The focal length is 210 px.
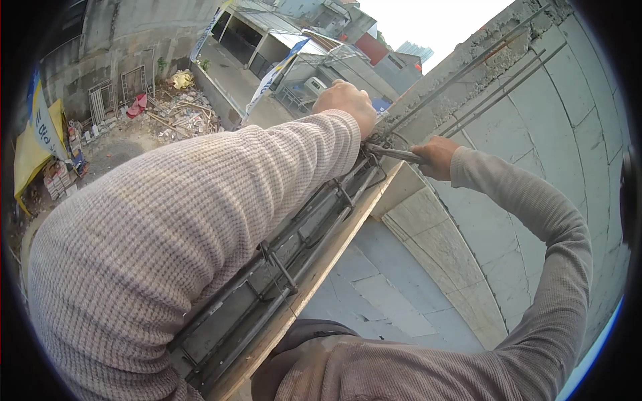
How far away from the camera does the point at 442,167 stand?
339 millimetres

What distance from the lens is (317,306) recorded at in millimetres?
1243

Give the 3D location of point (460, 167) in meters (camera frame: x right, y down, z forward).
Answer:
(0.249, -0.056, 0.309)

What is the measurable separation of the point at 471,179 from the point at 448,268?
1.560 feet

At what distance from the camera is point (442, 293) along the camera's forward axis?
694mm

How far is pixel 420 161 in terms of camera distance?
0.388 metres

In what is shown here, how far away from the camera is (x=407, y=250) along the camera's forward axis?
0.674m

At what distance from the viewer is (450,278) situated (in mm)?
636

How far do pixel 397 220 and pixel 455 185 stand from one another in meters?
0.298

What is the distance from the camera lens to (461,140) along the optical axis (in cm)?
50.0

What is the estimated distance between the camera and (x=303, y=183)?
0.487 ft

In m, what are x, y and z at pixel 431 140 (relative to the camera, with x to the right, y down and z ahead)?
(0.216, -0.114, 0.357)

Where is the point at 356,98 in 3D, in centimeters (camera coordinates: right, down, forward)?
(4.0, -12.1, 22.6)

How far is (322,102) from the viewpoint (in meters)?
0.240
